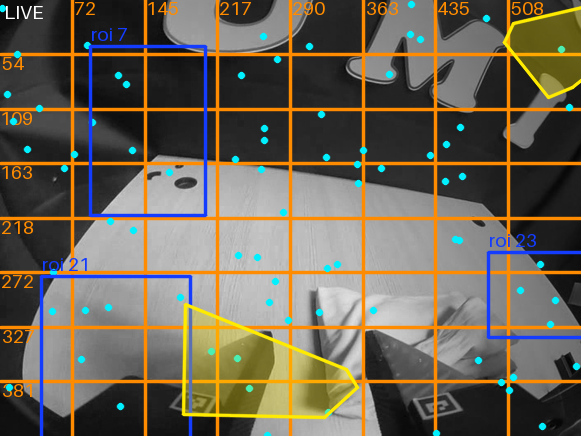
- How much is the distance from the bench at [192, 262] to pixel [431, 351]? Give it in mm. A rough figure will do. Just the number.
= 386
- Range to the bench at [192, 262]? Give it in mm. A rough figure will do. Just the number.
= 420
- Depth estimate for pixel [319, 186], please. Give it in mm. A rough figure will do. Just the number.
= 717
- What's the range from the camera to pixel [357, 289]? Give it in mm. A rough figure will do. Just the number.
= 414
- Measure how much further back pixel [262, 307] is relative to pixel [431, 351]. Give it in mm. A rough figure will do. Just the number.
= 126
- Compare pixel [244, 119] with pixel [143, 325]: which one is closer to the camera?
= pixel [143, 325]
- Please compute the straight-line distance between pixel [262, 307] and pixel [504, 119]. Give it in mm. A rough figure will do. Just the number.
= 763
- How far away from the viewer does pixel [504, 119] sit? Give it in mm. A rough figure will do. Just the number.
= 482
